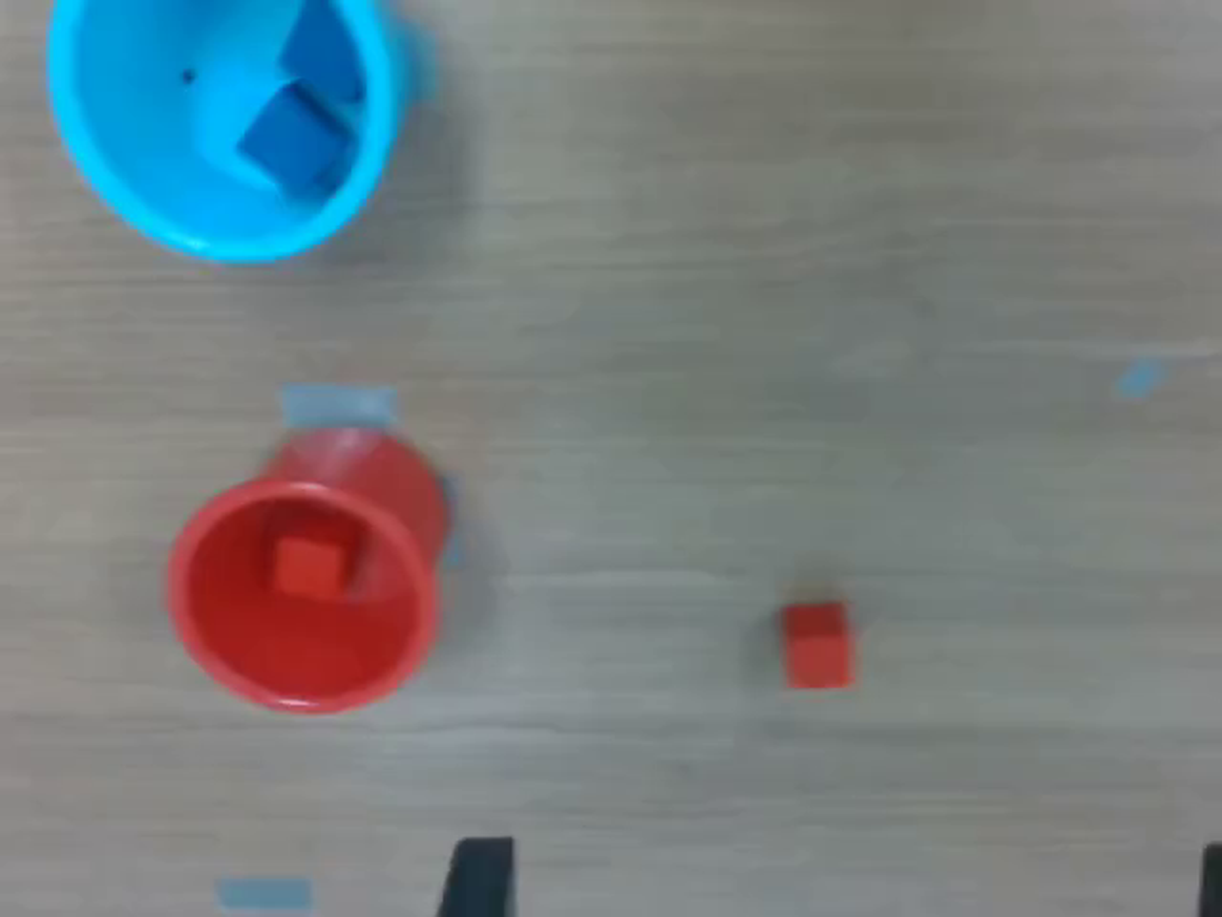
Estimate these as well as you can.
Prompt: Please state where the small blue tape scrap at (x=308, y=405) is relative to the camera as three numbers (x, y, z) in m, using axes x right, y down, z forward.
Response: (-0.118, -0.022, 0.458)

